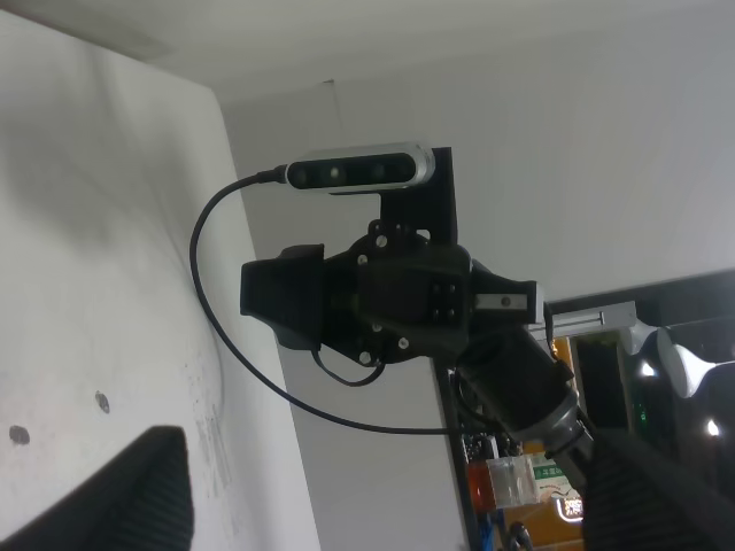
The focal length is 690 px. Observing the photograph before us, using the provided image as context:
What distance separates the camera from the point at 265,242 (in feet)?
2.864

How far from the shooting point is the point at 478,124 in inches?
32.98

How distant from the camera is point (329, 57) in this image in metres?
0.745

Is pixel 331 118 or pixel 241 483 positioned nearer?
pixel 241 483

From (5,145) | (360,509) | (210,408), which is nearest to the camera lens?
(5,145)

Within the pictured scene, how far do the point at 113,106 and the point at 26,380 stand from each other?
0.815 ft

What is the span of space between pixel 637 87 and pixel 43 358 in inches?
28.27

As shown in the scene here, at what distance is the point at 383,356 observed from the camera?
0.391m

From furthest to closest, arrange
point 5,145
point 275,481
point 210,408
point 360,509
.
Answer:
1. point 360,509
2. point 275,481
3. point 210,408
4. point 5,145

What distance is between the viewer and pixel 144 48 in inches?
24.48

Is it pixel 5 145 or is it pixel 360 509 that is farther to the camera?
pixel 360 509

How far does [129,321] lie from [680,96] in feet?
2.218

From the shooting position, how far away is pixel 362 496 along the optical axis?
34.87 inches

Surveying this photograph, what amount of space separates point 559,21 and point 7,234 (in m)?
0.615

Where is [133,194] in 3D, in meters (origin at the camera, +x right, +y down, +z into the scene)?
(-0.174, -0.062, 0.510)

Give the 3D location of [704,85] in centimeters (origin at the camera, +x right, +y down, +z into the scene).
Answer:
(38.4, -22.6, 81.7)

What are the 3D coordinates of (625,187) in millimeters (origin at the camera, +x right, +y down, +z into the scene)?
(301, -111, 839)

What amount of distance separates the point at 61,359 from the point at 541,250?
61.6 cm

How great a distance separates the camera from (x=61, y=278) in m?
0.382

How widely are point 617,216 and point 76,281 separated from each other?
64.7 cm

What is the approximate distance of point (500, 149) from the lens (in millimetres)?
840

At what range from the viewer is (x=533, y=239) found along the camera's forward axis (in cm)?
85.2
